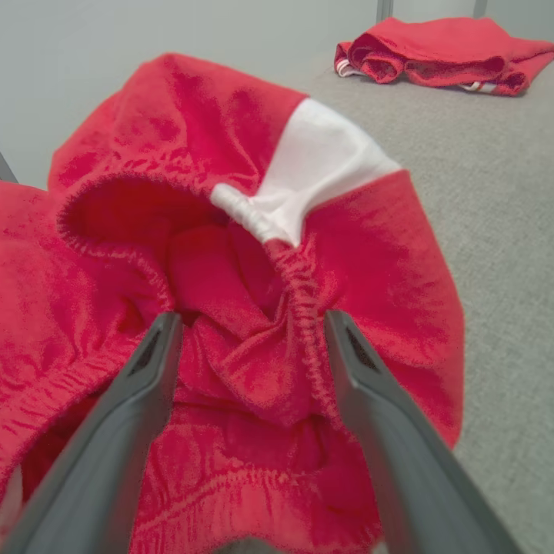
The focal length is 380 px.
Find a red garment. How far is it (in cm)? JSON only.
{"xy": [458, 51], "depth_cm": 33.5}
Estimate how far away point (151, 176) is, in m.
0.11
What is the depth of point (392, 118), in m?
0.30
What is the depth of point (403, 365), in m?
0.12
